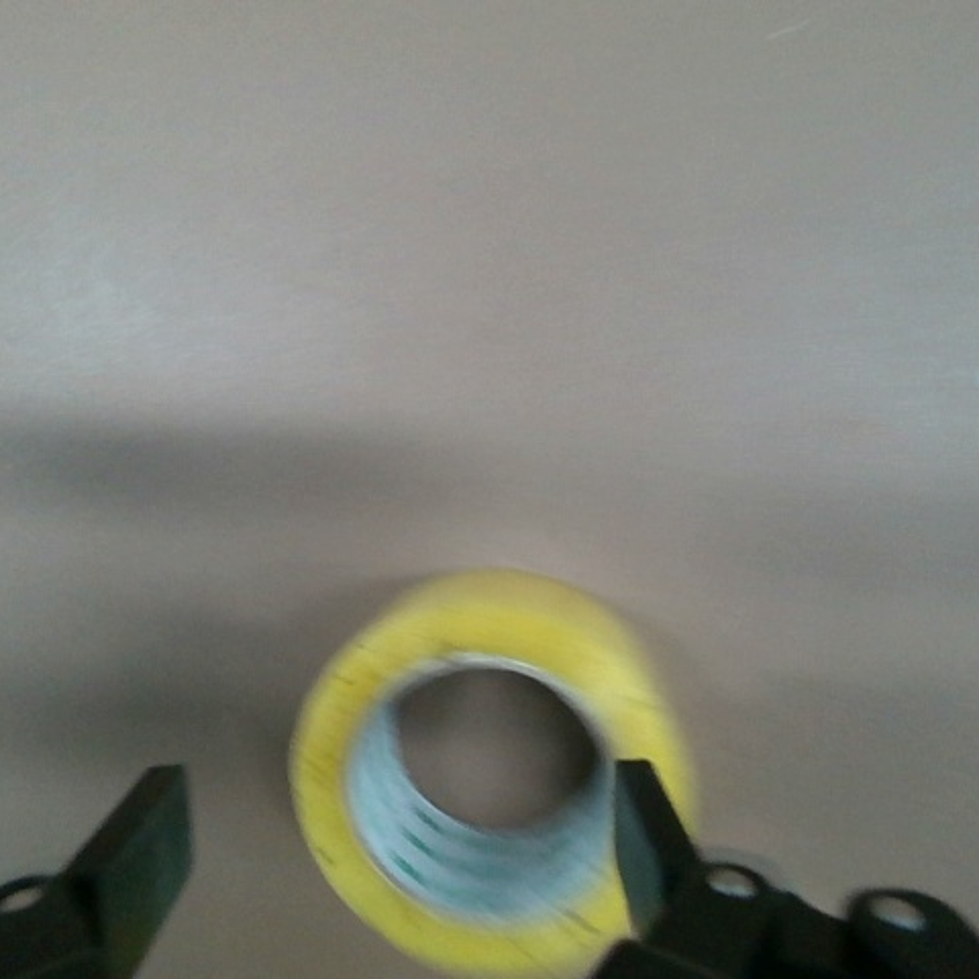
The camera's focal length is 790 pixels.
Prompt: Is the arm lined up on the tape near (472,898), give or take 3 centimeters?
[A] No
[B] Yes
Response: [A] No

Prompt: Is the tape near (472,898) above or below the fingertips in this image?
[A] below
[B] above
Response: [A] below

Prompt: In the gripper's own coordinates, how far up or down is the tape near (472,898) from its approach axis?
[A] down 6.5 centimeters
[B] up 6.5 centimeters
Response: [A] down 6.5 centimeters

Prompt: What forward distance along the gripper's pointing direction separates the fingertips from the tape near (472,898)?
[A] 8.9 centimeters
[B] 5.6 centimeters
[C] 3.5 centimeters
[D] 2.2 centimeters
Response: [B] 5.6 centimeters

